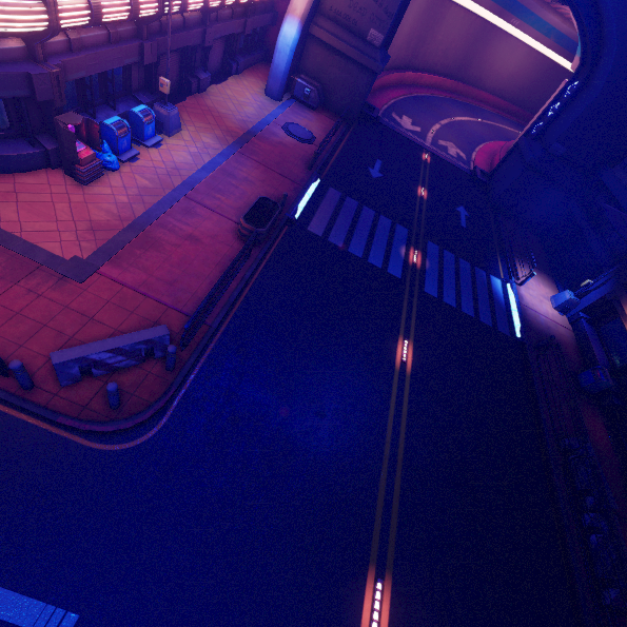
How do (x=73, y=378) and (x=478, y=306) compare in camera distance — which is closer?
(x=73, y=378)

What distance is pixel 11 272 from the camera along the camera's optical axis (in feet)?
29.9

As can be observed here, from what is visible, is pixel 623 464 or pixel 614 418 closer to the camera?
pixel 623 464

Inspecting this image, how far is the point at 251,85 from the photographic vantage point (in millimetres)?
22153

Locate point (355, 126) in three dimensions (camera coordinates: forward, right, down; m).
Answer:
(25.41, 3.17, -13.97)

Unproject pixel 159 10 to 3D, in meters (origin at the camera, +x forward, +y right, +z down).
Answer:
(12.53, -5.63, -11.10)

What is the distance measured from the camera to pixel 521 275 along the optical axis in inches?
814

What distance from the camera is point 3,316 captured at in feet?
27.6

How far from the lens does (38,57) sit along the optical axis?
9869mm

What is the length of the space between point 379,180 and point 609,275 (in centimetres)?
1393

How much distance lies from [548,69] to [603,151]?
129ft

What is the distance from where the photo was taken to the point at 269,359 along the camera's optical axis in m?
10.7

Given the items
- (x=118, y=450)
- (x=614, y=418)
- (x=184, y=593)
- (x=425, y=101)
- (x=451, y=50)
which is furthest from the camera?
(x=451, y=50)

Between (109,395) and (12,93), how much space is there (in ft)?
30.1

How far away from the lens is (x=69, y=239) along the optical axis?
10377 millimetres

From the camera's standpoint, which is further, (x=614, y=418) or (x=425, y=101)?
(x=425, y=101)

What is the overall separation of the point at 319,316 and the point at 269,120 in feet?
46.1

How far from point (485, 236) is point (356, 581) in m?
21.4

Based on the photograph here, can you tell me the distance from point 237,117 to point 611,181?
23.5 m

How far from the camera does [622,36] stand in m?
18.7

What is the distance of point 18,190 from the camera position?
35.3 feet

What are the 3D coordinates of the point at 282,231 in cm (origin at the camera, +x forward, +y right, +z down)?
(1482, -133, -359)

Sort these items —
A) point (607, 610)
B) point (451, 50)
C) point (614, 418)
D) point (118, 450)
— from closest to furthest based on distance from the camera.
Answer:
point (118, 450)
point (607, 610)
point (614, 418)
point (451, 50)
